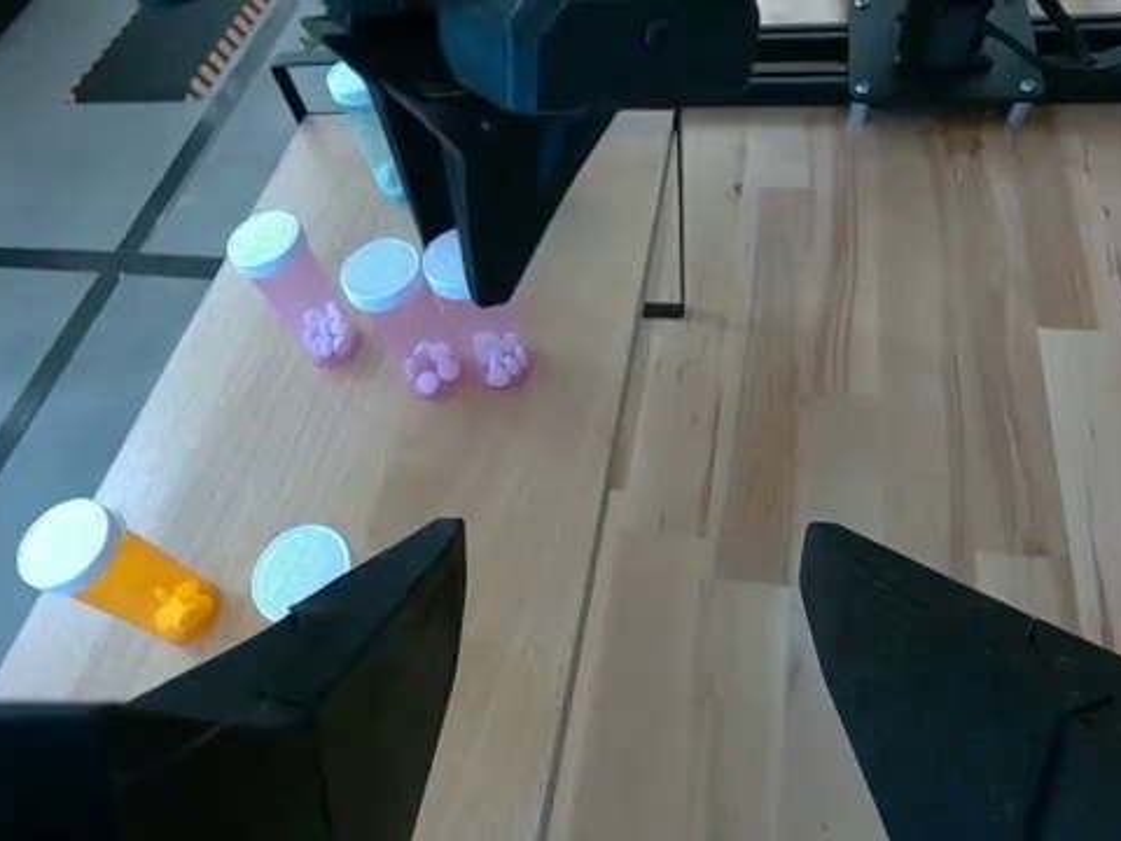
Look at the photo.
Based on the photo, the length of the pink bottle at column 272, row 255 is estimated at 63 mm.
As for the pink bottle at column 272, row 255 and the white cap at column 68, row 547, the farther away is the pink bottle.
